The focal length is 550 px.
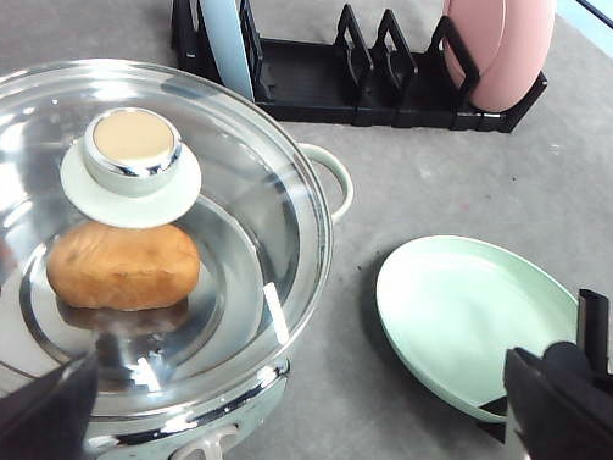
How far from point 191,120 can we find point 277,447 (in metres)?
0.244

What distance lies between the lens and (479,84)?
0.616m

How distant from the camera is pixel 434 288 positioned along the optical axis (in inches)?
20.40

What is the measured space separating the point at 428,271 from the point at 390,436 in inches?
6.47

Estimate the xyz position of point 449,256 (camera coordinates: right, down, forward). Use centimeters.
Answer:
(13.8, 2.6, 53.6)

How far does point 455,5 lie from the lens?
0.647 metres

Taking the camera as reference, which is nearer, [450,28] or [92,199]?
[92,199]

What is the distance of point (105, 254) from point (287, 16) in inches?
19.02

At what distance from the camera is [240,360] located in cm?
29.6

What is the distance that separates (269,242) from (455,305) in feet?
0.663

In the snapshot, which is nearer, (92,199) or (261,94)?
(92,199)

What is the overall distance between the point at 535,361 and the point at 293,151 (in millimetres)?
298

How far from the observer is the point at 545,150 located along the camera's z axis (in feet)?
2.263

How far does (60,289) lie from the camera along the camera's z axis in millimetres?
349

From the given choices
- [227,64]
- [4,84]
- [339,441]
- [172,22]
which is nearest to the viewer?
[4,84]

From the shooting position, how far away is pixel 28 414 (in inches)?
3.29

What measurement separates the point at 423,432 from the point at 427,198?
0.249 meters

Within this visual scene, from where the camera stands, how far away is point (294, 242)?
36.6 centimetres

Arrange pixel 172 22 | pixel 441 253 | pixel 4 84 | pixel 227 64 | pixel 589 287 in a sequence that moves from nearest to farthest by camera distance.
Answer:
pixel 4 84 < pixel 227 64 < pixel 441 253 < pixel 589 287 < pixel 172 22

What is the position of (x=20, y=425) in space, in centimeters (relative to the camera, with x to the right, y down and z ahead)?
(-4.2, 2.9, 8.1)

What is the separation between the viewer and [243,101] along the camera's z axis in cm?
39.3

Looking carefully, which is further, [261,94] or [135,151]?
[261,94]

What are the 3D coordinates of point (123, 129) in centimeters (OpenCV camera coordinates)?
(-9.2, -5.0, 28.1)
